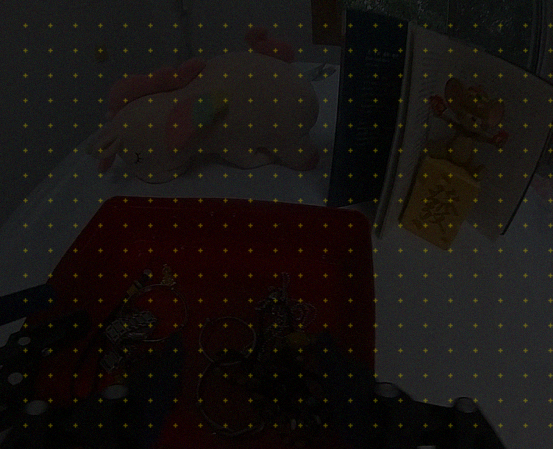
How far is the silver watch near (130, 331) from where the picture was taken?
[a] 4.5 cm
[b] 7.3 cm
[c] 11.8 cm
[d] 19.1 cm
d

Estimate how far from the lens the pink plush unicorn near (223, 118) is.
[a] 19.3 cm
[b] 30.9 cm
b

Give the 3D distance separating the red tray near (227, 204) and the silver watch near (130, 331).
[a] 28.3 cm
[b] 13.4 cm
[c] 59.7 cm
b

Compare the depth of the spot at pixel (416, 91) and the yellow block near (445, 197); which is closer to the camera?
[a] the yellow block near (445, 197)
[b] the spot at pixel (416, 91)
b

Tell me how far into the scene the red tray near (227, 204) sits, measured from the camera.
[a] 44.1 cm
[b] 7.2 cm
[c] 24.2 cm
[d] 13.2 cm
c

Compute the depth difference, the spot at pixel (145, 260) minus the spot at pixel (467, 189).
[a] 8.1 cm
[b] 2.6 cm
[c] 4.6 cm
c

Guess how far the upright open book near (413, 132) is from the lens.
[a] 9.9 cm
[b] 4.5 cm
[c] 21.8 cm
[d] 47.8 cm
c

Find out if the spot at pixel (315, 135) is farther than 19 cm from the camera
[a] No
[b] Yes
b

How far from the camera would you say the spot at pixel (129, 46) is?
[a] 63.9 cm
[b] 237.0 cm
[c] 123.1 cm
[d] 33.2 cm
c

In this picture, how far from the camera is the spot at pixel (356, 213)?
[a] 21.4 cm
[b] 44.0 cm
a

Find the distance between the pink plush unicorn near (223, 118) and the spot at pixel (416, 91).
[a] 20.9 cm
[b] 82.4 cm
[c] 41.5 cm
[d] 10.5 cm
a

